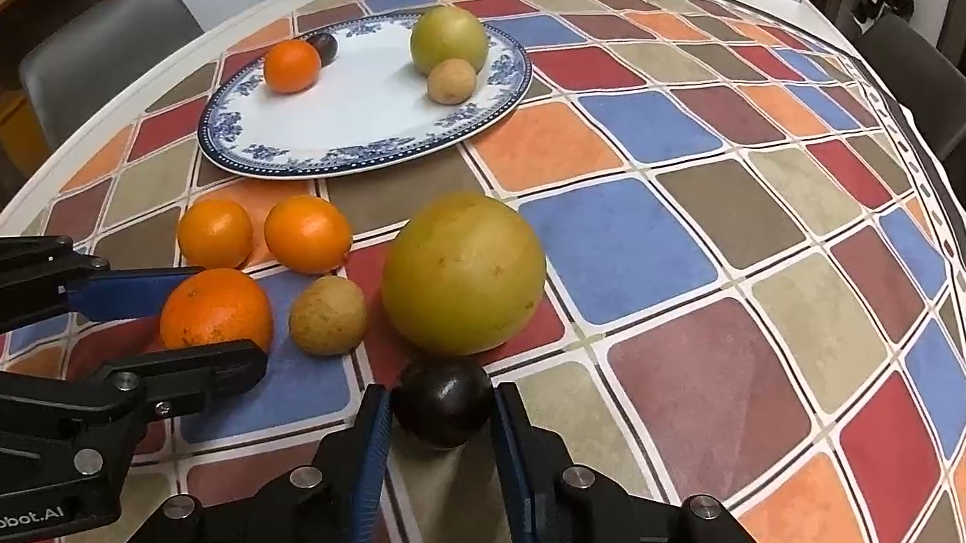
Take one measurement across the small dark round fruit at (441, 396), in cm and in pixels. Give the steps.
Actual size: about 2.6 cm
Opposite edges: (408, 366), (479, 430)
Size in pixels = sqrt((479 - 408)^2 + (430 - 366)^2) = 96 px
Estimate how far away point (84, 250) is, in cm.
20.2
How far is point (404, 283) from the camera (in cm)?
12.5
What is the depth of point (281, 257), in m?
0.16
